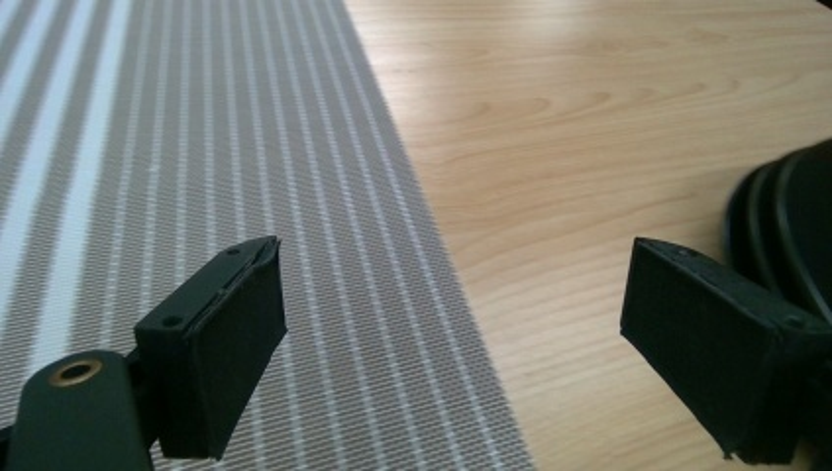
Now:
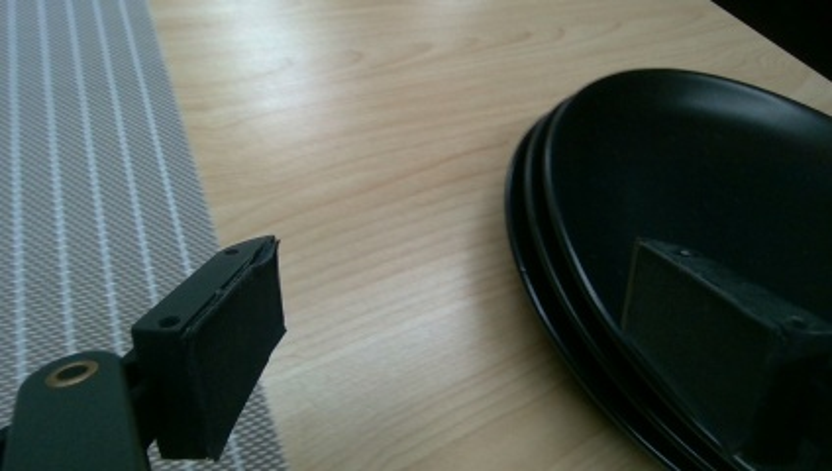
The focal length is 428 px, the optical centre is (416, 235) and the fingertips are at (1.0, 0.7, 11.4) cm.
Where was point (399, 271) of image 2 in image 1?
[610, 310]
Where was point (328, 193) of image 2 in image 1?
[538, 231]
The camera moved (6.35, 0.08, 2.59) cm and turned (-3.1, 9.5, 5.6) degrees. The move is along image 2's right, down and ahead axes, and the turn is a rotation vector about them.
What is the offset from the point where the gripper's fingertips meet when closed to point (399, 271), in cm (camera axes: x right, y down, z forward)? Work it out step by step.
Match in image 1: (610, 310)
Lens distortion: small
Corrected for the turn = (610, 310) rotated by (3.1, -9.5, -5.6) degrees = (534, 268)
Shift in x = 534 − 399 = 135 px
Pixels from centre = 534 − 416 = 118 px
Depth = (focal length × move right − pixels from centre × move ahead) ÷ shift = (428 × 6.35 − 118 × 2.59) ÷ 135 = (2717.8 − 305.62) ÷ 135 = 2412.18 ÷ 135 = 17.9 cm
Right of the camera = (x − centre x) × depth ÷ focal length = (399 − 416) × 17.9 ÷ 428 = -0.7 cm
Down from the camera = (y − centre y) × depth ÷ focal length = (271 − 235) × 17.9 ÷ 428 = 1.5 cm
From the fingertips = (right, down, depth) − fingertips = (-0.7, 1.5, 17.9) − (1.0, 0.7, 11.4) = (-1.7, 0.8, 6.5) cm
Would closing now pinch that exact spot? no
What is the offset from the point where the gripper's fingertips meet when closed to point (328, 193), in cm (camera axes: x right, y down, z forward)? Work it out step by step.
Match in image 1: (538, 231)
Lens distortion: small
Corrected for the turn = (538, 231) rotated by (3.1, -9.5, -5.6) degrees = (462, 200)
Shift in x = 462 − 328 = 134 px
Pixels from centre = 462 − 416 = 46 px
Depth = (focal length × move right − pixels from centre × move ahead) ÷ shift = (428 × 6.35 − 46 × 2.59) ÷ 134 = (2717.8 − 119.14) ÷ 134 = 2598.66 ÷ 134 = 19.4 cm
Right of the camera = (x − centre x) × depth ÷ focal length = (328 − 416) × 19.4 ÷ 428 = -4.0 cm
Down from the camera = (y − centre y) × depth ÷ focal length = (193 − 235) × 19.4 ÷ 428 = -1.9 cm
From the fingertips = (right, down, depth) − fingertips = (-4.0, -1.9, 19.4) − (1.0, 0.7, 11.4) = (-5.0, -2.6, 8.0) cm
Would closing now pinch that exact spot? no
